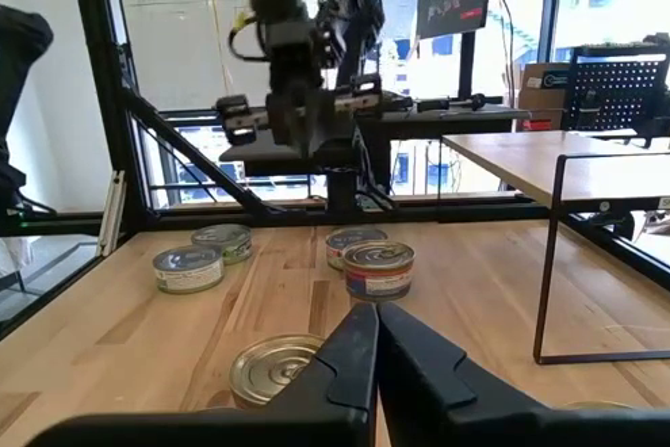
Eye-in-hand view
[request] Measuring x from the photo's centre, increasing to the left, is the silver-lidded tin at x=190, y=270's horizontal error positive or negative?
[reply] positive
[request] For the silver-lidded tin at x=190, y=270 to come early in a sideways sweep across the picture, which side should the sweep start on, right or left?
[reply] left
